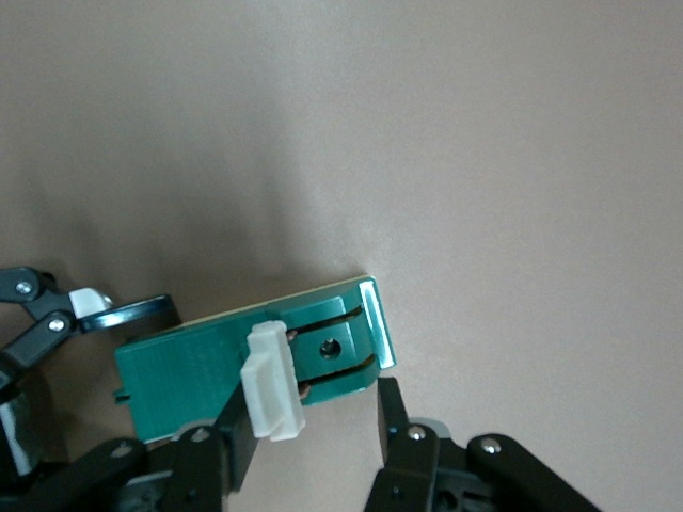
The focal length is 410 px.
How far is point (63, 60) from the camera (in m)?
0.199
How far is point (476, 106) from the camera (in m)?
0.222
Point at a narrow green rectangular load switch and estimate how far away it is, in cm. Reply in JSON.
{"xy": [178, 372], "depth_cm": 17.8}
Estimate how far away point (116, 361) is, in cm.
17.6
